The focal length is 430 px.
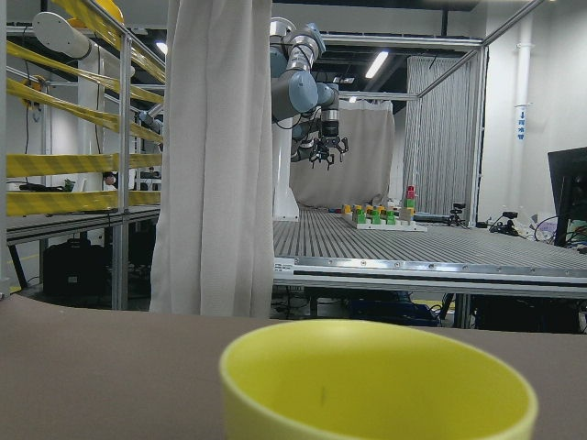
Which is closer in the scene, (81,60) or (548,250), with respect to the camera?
(548,250)

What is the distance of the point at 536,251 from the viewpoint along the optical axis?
128.7 cm

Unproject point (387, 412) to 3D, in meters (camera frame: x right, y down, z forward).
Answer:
(0.037, 0.075, 0.168)

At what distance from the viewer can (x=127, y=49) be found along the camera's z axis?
7.018ft

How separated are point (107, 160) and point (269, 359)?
6.942ft

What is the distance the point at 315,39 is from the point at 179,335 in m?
1.408

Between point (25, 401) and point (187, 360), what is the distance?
10.6 centimetres

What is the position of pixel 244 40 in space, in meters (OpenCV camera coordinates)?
(-0.105, -0.387, 0.908)

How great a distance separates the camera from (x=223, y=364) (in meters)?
0.135

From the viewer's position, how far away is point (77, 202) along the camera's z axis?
1.811 meters

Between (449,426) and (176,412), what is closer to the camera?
(449,426)

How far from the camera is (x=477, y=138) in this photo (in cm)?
210.5

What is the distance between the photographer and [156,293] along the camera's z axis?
1006 millimetres

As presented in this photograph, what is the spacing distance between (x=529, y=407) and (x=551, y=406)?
16.6cm

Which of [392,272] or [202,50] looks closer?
[202,50]

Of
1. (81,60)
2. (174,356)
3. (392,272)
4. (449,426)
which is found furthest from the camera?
(81,60)

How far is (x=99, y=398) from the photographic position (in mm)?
263

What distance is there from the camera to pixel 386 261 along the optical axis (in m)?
1.009

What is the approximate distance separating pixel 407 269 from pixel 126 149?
1.663 metres

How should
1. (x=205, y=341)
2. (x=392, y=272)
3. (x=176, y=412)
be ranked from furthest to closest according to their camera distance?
(x=392, y=272) > (x=205, y=341) > (x=176, y=412)

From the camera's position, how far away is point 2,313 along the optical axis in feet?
1.320

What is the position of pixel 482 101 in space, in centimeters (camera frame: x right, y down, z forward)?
(92.8, -59.6, 209.4)

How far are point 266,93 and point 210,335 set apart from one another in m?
0.725
